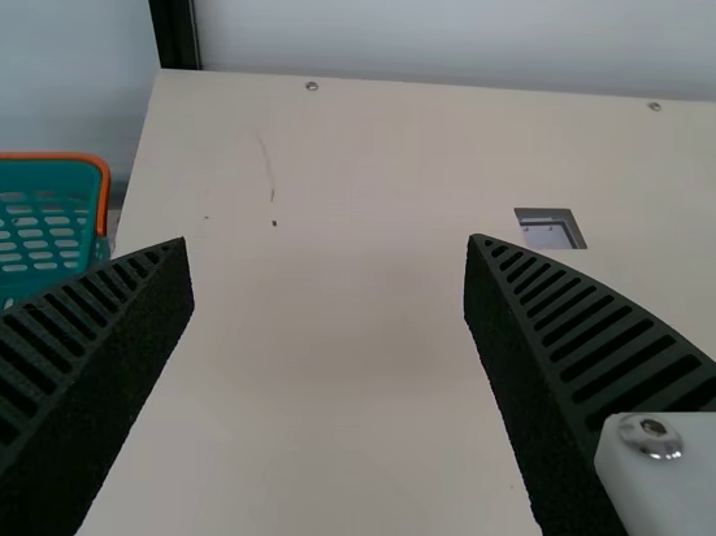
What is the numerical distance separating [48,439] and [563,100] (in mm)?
655

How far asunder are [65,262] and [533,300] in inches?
25.30

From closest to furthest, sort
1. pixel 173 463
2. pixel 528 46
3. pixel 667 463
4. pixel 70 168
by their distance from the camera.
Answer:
pixel 667 463
pixel 173 463
pixel 70 168
pixel 528 46

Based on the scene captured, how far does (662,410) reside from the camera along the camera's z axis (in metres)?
0.076

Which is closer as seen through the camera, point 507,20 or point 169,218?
point 169,218

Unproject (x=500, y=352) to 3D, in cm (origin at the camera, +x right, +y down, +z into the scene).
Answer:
(3.1, 1.8, 10.9)

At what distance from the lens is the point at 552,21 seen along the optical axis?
588 millimetres

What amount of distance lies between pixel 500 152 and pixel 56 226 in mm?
502

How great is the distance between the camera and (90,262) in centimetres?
42.1

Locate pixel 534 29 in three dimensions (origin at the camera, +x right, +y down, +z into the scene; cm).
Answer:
(21.4, -28.9, 59.4)

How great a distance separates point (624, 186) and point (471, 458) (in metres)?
0.352

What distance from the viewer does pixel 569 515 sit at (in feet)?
0.253

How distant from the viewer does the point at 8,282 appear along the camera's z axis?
61.7 cm

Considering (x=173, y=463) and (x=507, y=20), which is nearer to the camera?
(x=173, y=463)

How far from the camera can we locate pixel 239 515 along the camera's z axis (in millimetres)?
309

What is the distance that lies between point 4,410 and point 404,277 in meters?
0.361

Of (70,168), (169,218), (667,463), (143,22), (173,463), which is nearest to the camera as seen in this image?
(667,463)

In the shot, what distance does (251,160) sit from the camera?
47.8 centimetres

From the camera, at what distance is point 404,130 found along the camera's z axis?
53.5 centimetres

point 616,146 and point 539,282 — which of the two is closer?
point 539,282

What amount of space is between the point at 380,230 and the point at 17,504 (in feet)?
1.280

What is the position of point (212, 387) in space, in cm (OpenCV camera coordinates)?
(-9.9, 8.1, 35.0)

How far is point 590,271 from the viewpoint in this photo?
457 mm
